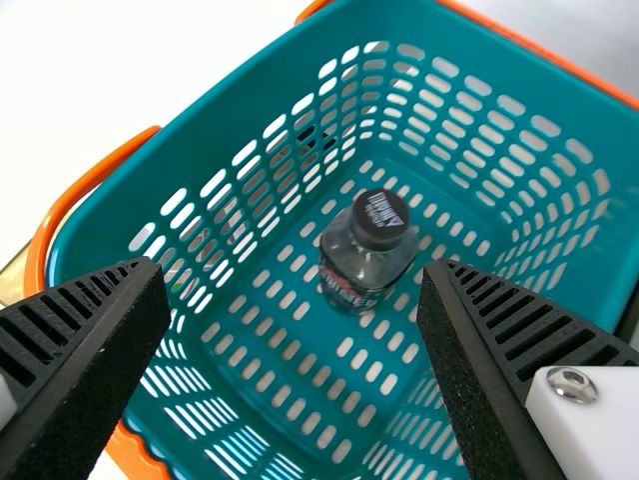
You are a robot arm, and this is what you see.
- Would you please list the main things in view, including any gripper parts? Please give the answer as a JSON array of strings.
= ["teal plastic basket with orange handles", "clear bottle with a black cap", "two black ridged gripper fingers"]
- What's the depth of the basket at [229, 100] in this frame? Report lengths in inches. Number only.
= 10
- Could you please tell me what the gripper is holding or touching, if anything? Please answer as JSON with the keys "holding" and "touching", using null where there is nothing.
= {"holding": null, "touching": null}
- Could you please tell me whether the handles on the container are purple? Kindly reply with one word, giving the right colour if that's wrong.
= Orange
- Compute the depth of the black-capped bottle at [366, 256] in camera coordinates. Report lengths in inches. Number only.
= 11
